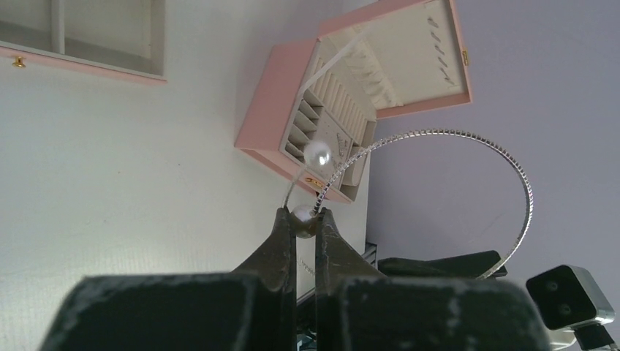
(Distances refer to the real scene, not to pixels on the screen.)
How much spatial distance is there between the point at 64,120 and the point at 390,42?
0.394m

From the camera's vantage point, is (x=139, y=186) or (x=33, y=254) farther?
(x=139, y=186)

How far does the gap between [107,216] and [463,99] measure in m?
0.527

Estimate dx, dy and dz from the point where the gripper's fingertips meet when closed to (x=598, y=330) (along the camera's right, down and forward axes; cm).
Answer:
(20.9, 9.3, 7.7)

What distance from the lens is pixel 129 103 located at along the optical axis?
315 mm

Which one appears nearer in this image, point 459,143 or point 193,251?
point 193,251

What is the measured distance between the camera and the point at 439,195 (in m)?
0.770

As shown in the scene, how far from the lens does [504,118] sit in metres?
0.672

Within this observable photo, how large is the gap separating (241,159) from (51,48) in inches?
9.29

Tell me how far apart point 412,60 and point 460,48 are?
70mm

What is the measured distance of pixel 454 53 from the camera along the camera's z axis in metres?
0.435

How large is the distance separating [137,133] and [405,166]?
642 mm

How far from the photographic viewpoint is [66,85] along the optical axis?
0.272 meters

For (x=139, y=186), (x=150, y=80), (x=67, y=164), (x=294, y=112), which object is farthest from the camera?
(x=294, y=112)

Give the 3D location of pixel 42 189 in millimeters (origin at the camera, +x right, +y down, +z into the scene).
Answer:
(-231, 11, 266)

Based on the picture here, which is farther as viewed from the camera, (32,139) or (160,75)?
(160,75)

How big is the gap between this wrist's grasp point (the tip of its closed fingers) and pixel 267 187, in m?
0.353

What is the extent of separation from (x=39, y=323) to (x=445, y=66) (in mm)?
562

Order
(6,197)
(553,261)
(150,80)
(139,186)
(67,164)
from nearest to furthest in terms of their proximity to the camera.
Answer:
(6,197)
(67,164)
(150,80)
(139,186)
(553,261)

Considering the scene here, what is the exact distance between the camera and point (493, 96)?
0.678 metres

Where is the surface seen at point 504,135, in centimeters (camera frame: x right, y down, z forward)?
(41.9, -8.9, 67.6)

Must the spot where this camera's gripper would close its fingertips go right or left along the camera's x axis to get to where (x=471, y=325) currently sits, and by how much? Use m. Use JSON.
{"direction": "right", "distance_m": 0.017}

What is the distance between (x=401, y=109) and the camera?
22.79 inches

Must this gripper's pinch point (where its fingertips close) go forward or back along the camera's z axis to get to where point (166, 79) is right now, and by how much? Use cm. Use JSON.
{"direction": "forward", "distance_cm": 16.4}

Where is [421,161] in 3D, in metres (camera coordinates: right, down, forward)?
(0.274, -0.038, 0.783)

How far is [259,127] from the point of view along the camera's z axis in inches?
16.43

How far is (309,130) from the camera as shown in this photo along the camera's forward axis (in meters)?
0.450
